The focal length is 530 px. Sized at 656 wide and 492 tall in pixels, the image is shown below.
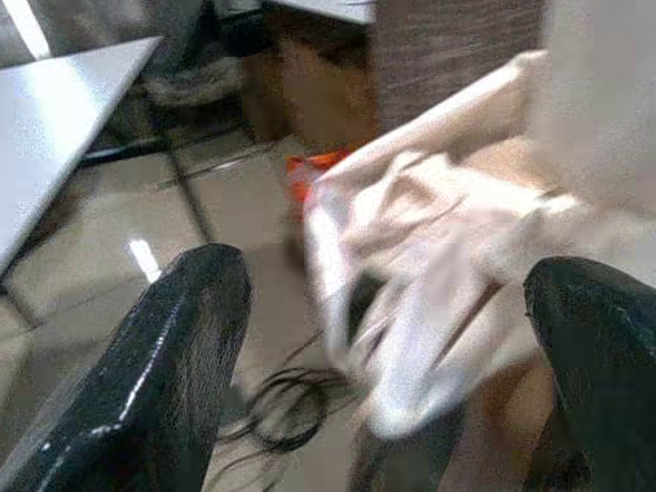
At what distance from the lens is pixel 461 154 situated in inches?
17.81

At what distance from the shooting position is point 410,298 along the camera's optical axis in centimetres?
30.1

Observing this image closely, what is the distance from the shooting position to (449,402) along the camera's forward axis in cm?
25.2

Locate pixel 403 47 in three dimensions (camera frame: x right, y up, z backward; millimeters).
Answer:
(94, 249, -638)

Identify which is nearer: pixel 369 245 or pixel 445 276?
pixel 445 276

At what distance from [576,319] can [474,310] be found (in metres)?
0.21

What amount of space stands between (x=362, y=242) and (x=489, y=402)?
6.48 inches

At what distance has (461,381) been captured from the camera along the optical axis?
0.26 m

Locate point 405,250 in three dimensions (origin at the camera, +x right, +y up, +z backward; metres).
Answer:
(0.053, -0.003, -0.356)

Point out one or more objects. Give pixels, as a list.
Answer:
- grey table (22, 158)

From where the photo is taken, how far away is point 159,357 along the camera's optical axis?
0.216ft

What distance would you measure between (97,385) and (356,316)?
0.948 feet

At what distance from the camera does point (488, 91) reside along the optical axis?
444 millimetres

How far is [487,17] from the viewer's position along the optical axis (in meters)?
0.61

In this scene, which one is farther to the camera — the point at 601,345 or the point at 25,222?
the point at 25,222

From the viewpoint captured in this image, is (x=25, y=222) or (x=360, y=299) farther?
(x=25, y=222)

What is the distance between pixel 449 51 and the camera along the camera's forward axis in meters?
0.63

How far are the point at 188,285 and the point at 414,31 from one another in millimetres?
628
